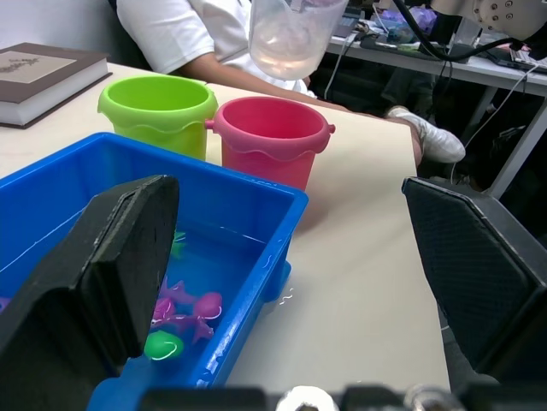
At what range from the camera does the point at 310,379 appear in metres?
0.222

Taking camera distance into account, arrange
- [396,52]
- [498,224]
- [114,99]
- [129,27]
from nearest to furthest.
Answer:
[498,224]
[114,99]
[129,27]
[396,52]

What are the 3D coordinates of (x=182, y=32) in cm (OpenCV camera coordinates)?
(-21.6, -41.1, 80.1)

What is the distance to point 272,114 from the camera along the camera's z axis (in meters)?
0.377

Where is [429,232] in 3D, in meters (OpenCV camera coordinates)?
(0.040, 0.007, 0.084)

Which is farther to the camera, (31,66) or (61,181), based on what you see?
(31,66)

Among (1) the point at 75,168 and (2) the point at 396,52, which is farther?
(2) the point at 396,52

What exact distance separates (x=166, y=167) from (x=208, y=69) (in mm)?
619

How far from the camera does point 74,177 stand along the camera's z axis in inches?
10.73

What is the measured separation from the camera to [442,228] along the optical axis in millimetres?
78

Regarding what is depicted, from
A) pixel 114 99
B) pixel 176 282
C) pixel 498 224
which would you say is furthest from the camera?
pixel 114 99

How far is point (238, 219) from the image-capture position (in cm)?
27.8

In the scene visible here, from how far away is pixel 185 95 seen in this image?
14.95 inches

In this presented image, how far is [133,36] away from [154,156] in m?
0.703

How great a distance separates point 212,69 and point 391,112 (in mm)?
532

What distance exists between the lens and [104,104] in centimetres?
30.7

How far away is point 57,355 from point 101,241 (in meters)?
0.020

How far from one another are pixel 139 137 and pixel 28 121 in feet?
0.870

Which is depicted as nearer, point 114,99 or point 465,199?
point 465,199

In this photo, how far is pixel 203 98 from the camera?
14.42 inches

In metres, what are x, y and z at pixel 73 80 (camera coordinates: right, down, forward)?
(-0.321, -0.197, 0.536)

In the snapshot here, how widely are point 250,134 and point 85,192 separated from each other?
0.491 feet

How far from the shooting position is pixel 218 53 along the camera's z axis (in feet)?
2.826
